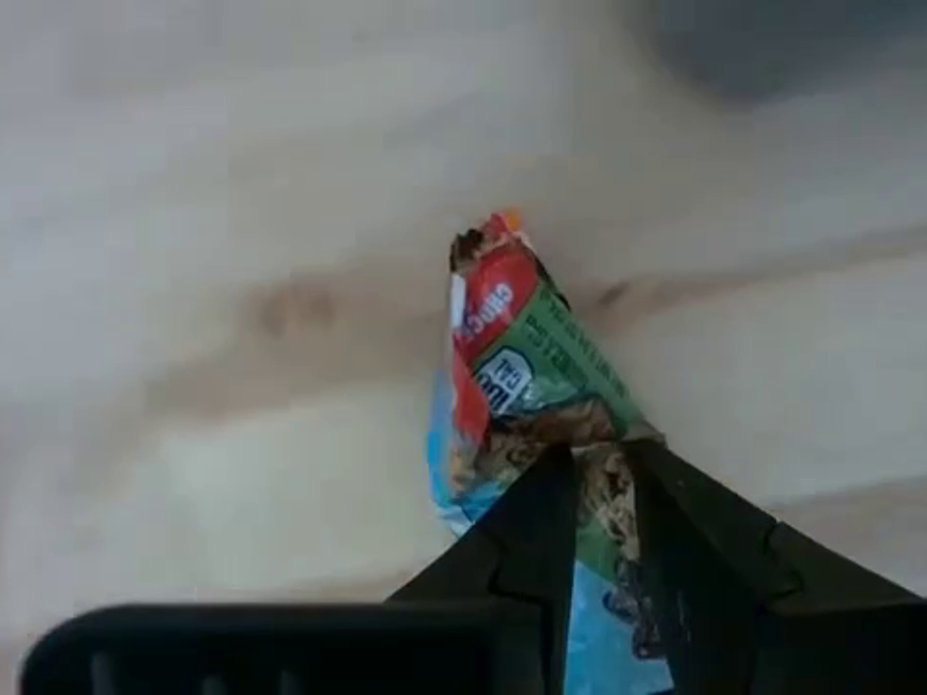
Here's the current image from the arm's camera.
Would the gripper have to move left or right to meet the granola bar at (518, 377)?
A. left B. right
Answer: A
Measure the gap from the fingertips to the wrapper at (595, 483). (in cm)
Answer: 1.1 centimetres
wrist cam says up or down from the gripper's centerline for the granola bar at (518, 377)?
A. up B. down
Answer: A
